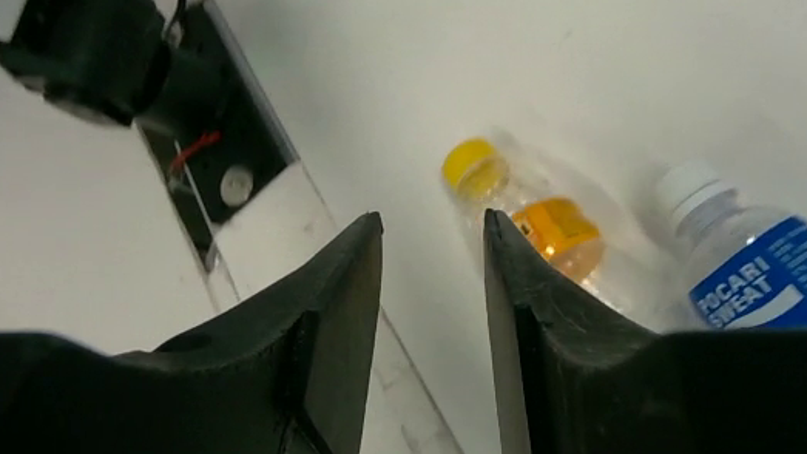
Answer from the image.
<question>From the camera's perspective, does the blue-labelled bottle near column 775, row 274 sit right or left of the hand?</question>
<answer>right</answer>
<question>Left or right: which way does the orange-labelled bottle near column 536, row 218 travel to reach the blue-labelled bottle near column 775, row 274 in this shot?</question>
<answer>right</answer>
